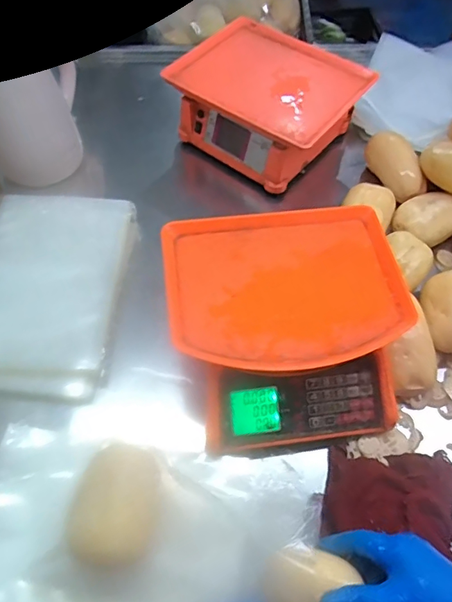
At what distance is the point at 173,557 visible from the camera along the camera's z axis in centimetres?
47.3

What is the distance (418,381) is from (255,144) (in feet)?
1.460

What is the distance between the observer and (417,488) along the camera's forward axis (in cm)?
52.6

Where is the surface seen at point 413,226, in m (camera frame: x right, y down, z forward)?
(0.281, -0.111, 0.687)

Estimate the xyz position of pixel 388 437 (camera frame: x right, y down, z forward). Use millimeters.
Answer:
(204, 171, 573)

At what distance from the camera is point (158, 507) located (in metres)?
0.472

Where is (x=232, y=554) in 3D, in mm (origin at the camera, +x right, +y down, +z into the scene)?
(6, 265, 478)

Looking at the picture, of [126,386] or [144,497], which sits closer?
[144,497]

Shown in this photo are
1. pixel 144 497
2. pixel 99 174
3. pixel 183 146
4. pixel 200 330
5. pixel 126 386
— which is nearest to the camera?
pixel 144 497

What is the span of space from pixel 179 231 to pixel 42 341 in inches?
9.29

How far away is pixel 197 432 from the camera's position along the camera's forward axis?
0.581m

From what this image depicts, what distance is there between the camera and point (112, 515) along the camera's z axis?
441mm

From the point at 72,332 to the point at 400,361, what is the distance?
433 mm

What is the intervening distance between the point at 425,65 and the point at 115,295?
2.542 ft

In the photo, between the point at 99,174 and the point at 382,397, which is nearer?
the point at 382,397

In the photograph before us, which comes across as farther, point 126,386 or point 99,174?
point 99,174

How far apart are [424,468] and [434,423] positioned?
0.064 m

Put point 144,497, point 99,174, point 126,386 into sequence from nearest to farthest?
1. point 144,497
2. point 126,386
3. point 99,174

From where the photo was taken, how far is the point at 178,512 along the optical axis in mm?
485

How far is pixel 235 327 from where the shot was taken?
0.531 metres

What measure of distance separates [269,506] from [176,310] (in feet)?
0.808

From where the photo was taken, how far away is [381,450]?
56.3 centimetres

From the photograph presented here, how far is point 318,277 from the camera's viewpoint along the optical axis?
22.42 inches
